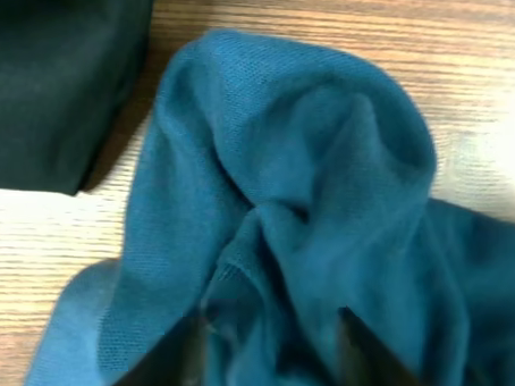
Determine the lateral and vertical displacement of the end effector required to align it with the black garment @ (27,56) in the gripper's own frame.
=> left 6.3 centimetres / up 6.3 centimetres
Give the lateral move that would center the gripper on the dull-blue garment @ (287,227).
=> right 0.5 centimetres
what is distance of the dull-blue garment @ (287,227) to the camera
=> 12.8 centimetres
How far is the black garment @ (27,56) from where the picture was taken?
=> 9.4 centimetres
